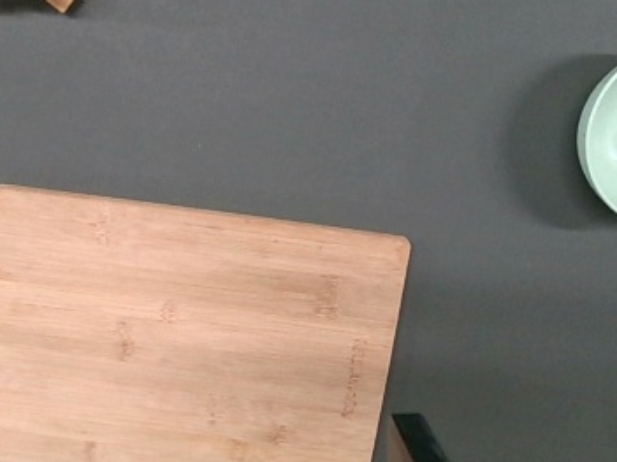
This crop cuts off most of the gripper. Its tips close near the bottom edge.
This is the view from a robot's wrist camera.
Operator: Suppose you drive the end effector forward by 52 centimetres. Would you still come up short of the wooden board located at (x=178, y=348)? Reply YES or NO.
Robot: NO.
Operator: How much do the fingers need to go left or right to get in line with the wooden board located at (x=178, y=348)? Use centimeters. Leave out the unit. Positive means right.
Robot: -3.7
